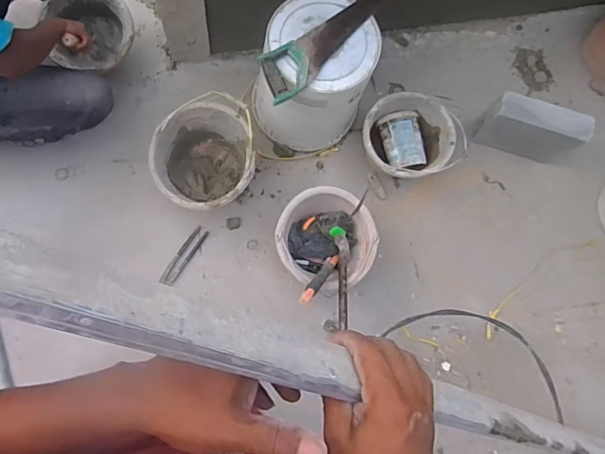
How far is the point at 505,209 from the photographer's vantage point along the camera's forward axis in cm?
139.8

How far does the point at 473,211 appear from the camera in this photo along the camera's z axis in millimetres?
1394

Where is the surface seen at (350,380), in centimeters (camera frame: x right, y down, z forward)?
(3.2, 10.7, 34.1)

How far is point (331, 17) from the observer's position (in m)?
1.040

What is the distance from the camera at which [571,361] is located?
4.416 feet

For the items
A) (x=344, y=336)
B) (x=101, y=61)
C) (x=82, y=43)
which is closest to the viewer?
(x=344, y=336)

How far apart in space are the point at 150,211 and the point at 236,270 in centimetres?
29.3

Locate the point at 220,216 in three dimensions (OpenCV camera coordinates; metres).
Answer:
(-0.239, -0.033, 1.278)

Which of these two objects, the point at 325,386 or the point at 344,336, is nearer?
the point at 325,386

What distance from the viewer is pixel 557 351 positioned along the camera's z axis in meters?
1.336

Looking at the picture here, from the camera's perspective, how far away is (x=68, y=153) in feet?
4.128

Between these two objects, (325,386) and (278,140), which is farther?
(278,140)

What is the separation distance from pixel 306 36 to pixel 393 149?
0.405m

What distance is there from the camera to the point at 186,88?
133.3 centimetres

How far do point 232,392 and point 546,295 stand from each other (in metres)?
1.291

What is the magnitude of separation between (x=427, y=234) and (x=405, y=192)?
13.3 cm

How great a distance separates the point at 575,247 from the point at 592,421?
1.464 feet

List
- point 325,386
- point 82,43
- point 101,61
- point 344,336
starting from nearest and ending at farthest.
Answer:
point 325,386 < point 344,336 < point 82,43 < point 101,61

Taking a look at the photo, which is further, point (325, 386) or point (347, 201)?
point (347, 201)

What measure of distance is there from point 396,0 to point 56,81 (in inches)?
33.40

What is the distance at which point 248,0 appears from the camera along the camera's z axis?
119.0cm

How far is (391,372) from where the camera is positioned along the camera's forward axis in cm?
34.7

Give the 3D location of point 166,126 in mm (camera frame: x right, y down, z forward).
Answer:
(-354, -262, 1125)
